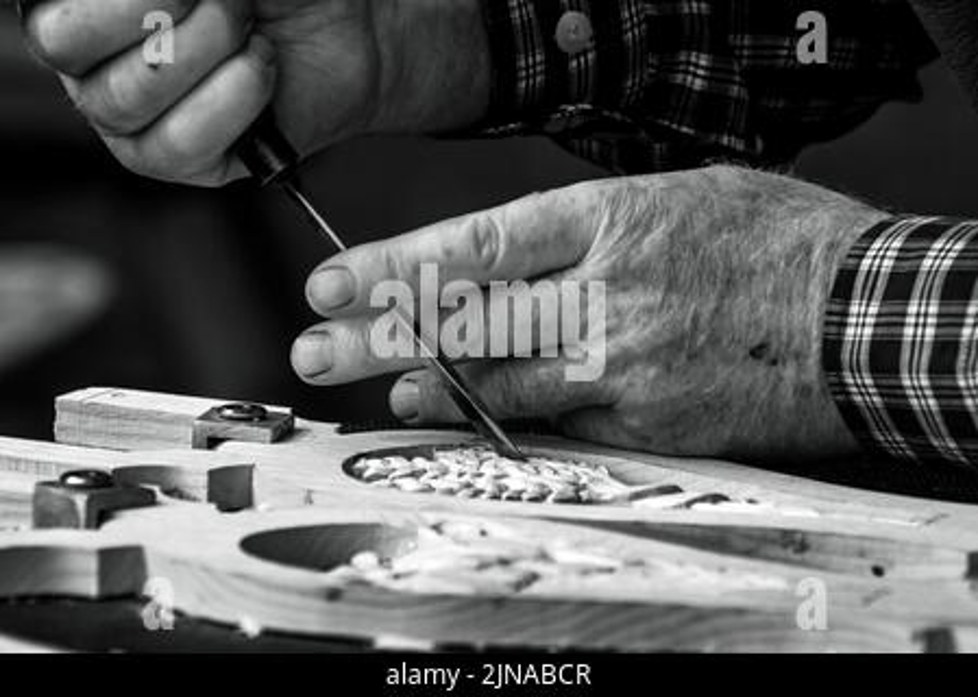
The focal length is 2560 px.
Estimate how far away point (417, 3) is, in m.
1.140
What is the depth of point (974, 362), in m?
0.944
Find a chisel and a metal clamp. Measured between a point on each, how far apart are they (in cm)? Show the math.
Chisel: at (284, 173), depth ~ 96.1 cm
Metal clamp: at (83, 499), depth ~ 76.9 cm
Offset across the image ~ 12.0 cm
Depth offset = 96.1 - 76.9 = 19.2 cm
Total distance = sqrt(offset across the image**2 + depth offset**2) = sqrt(12.0**2 + 19.2**2) = 22.6 cm
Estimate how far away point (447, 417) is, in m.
0.973
